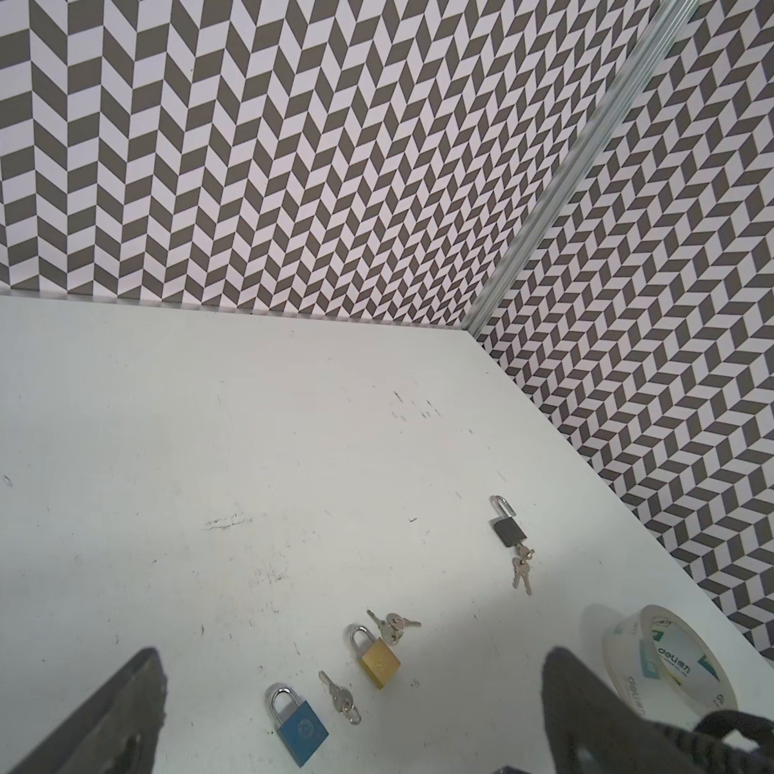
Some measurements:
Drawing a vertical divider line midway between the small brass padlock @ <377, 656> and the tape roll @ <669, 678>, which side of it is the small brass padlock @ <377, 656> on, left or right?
Left
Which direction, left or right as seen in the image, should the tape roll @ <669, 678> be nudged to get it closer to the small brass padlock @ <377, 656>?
Left
